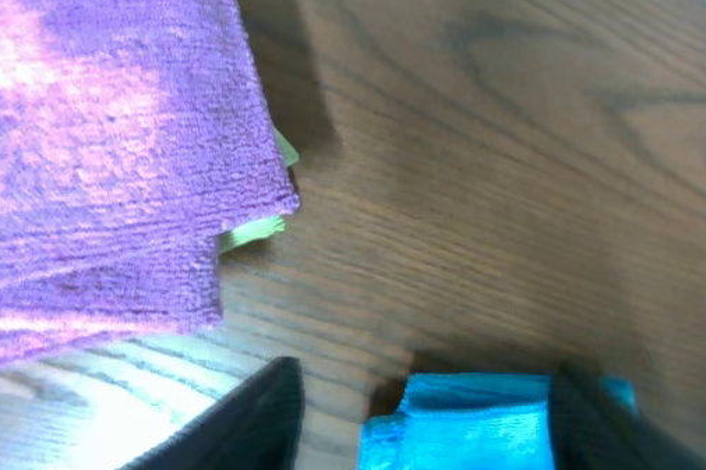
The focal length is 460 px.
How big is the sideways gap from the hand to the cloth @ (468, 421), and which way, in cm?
2.5 cm right.
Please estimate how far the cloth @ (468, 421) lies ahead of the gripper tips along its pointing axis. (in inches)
Around 3.5 in to go.
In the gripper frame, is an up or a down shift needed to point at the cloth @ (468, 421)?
You'd move down.
